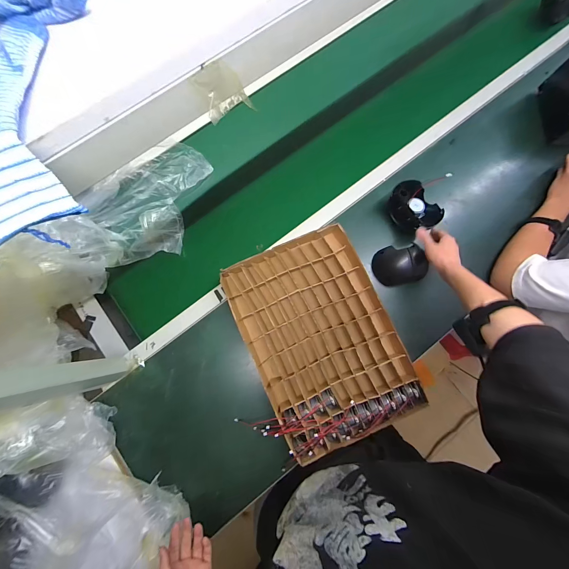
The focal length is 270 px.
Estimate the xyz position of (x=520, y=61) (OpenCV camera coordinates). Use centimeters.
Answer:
(72.7, -68.5, 82.8)

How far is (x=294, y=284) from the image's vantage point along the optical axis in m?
0.658

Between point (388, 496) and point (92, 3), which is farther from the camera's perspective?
point (388, 496)

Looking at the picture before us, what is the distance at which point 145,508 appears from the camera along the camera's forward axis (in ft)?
1.874

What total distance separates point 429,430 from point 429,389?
142 mm

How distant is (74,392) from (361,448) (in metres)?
0.622

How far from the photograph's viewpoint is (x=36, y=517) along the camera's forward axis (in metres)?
0.508

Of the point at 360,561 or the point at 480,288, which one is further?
the point at 480,288

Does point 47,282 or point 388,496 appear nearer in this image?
point 388,496

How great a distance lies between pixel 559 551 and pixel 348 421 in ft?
1.374

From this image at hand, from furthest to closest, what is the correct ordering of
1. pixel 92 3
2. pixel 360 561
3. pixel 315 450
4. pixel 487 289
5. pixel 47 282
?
pixel 47 282, pixel 315 450, pixel 487 289, pixel 360 561, pixel 92 3

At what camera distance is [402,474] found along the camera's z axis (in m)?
0.319

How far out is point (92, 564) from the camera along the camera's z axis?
0.560m

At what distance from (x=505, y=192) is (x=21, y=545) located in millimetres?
1320

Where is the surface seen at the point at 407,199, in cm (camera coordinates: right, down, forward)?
(29.9, -20.8, 65.5)

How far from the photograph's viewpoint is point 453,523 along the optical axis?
0.227 m

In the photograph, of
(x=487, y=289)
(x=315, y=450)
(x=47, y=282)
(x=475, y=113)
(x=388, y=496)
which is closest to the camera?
(x=388, y=496)

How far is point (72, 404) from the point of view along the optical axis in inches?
23.16

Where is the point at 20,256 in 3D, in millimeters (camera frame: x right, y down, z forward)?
(-574, -60, 587)

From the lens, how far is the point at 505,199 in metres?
0.714

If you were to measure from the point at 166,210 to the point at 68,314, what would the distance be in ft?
1.243

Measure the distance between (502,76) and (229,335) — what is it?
110.6cm

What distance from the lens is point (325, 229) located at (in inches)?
25.60
